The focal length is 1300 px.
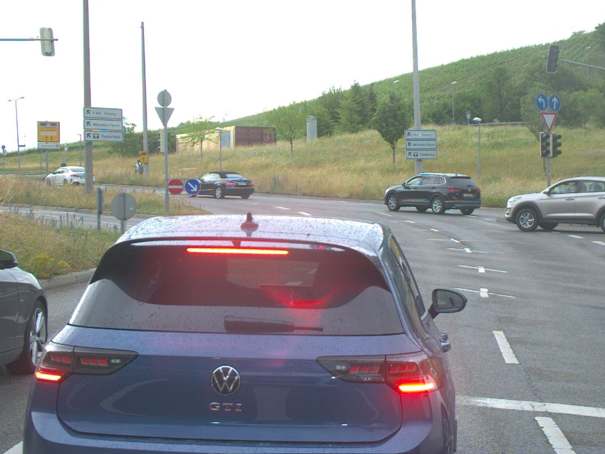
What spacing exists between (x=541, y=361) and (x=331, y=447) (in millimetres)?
8786

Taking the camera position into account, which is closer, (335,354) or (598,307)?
(335,354)

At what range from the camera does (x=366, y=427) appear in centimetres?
467

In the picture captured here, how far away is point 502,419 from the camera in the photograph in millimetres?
9416

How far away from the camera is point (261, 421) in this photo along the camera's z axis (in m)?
4.68

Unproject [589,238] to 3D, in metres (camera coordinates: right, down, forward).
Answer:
(7.68, 0.31, 34.64)

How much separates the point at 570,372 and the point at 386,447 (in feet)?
25.6

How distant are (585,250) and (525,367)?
739 inches

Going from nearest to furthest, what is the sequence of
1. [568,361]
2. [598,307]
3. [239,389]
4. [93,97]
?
[239,389]
[568,361]
[598,307]
[93,97]

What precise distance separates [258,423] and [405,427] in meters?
0.53

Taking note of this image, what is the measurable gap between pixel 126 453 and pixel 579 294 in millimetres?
16664

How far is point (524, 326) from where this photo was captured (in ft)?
53.1

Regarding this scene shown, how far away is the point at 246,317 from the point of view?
486 cm

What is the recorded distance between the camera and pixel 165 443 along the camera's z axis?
15.5ft

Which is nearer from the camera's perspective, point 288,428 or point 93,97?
point 288,428

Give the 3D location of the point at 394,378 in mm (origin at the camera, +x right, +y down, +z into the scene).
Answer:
(337, 551, 4738)

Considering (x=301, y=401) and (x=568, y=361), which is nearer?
(x=301, y=401)

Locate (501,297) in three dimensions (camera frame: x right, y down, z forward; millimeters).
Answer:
(3054, 1076, 19869)

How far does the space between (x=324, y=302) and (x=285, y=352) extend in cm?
26

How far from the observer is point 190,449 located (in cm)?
470

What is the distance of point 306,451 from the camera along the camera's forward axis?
15.4 feet

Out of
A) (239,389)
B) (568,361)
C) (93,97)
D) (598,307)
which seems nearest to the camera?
(239,389)

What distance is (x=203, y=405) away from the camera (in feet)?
15.3
